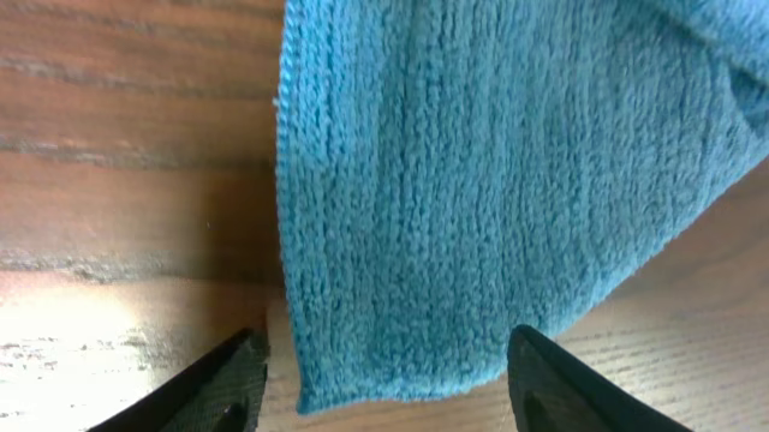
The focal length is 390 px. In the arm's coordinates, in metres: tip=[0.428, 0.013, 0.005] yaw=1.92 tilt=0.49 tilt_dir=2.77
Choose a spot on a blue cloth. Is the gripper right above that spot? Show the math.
Blue cloth: pixel (517, 133)
Where the gripper would land: (380, 357)
Gap right in the picture ≈ 0.039 m
Gap up in the picture ≈ 0.056 m
Picture right, in the arm's axes = (cos(yaw), sin(yaw)) = (cos(1.92), sin(1.92)) = (-0.342, 0.940)
Picture up, in the arm's axes = (-sin(yaw), cos(yaw)) = (-0.940, -0.342)
Move = gap right · picture right + gap up · picture up = 0.039 · (-0.342, 0.940) + 0.056 · (-0.940, -0.342) = (-0.066, 0.018) m
Goal = tip + move = (0.428, 0.013) + (-0.066, 0.018) = (0.362, 0.031) m
Distance to move = √((-0.066)² + 0.018²) = 0.068 m
Lined up (within 0.02 m)? 0.068 ≥ 0.02, so no
